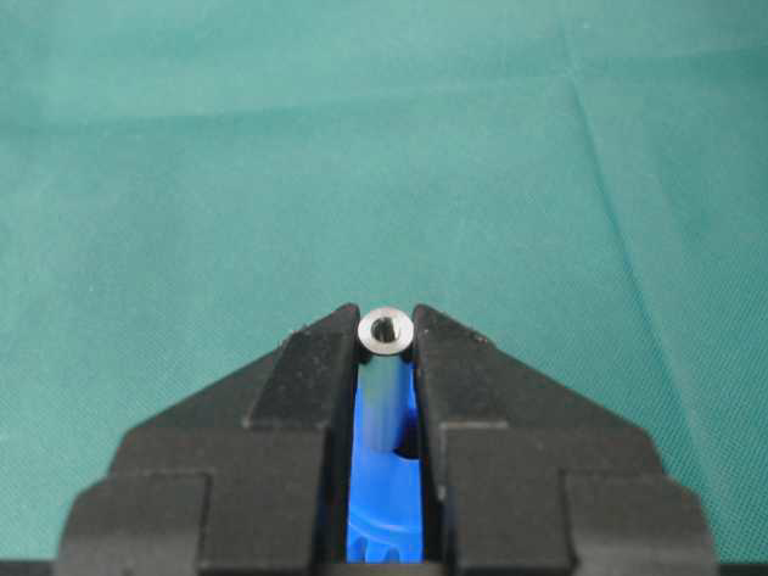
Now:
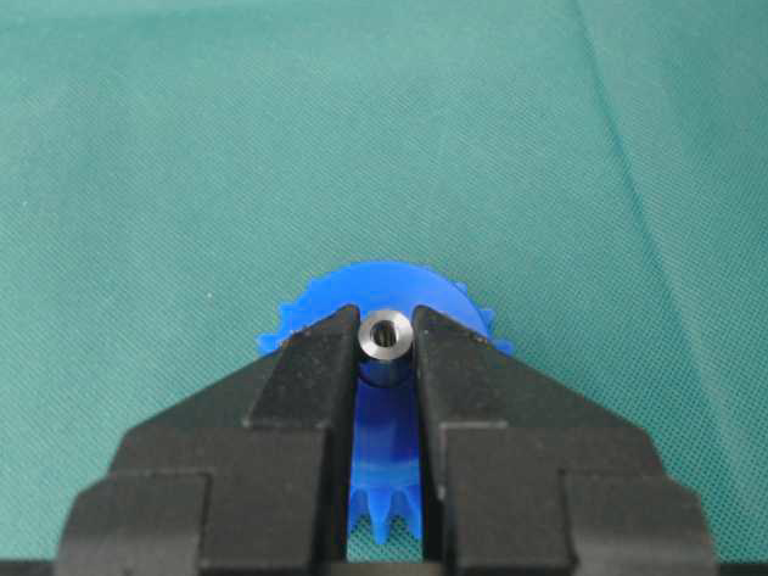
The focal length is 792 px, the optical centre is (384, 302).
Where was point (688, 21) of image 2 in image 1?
[679, 118]
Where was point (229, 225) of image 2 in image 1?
[271, 308]
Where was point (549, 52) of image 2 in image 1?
[555, 149]
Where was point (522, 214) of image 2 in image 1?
[532, 297]
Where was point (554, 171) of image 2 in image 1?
[560, 256]
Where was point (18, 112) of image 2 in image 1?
[85, 207]
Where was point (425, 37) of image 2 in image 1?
[443, 135]
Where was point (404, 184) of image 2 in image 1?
[426, 270]
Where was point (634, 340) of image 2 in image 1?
[634, 411]
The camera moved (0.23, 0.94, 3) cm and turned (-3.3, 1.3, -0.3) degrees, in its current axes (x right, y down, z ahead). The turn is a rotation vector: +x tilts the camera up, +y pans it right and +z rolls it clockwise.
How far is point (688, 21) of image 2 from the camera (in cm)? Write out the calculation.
In image 1: (679, 118)
Lens distortion: small
Corrected for the turn = (679, 118) rotated by (3.3, -1.3, 0.3) degrees = (664, 72)
Parallax in y = 72 − 21 = 51 px
Pixels from centre = 72 − 302 = -230 px
Depth = (focal length × move down − pixels from centre × move ahead) / parallax = (792 × 0.94 − (-230) × 3) / 51 = (744.48 − (-690)) / 51 = 1434.48 / 51 = 28.1 cm
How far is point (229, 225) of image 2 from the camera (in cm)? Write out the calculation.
In image 1: (271, 308)
Lens distortion: small
Corrected for the turn = (271, 308) rotated by (3.3, -1.3, 0.3) degrees = (253, 262)
Parallax in y = 262 − 225 = 37 px
Pixels from centre = 262 − 302 = -40 px
Depth = (focal length × move down − pixels from centre × move ahead) / parallax = (792 × 0.94 − (-40) × 3) / 37 = (744.48 − (-120)) / 37 = 864.48 / 37 = 23.4 cm
